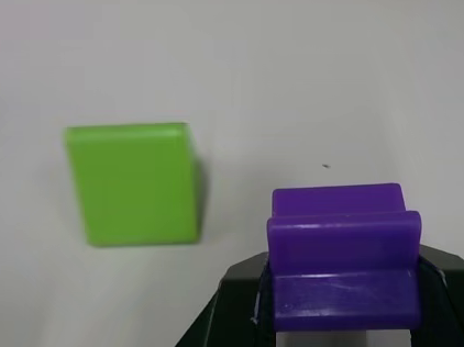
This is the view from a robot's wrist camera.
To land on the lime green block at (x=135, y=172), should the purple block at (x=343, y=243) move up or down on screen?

Up

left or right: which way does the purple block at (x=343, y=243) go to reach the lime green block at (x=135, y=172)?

Left

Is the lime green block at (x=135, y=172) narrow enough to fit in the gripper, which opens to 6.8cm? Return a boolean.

True

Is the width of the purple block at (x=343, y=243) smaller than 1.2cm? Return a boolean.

False

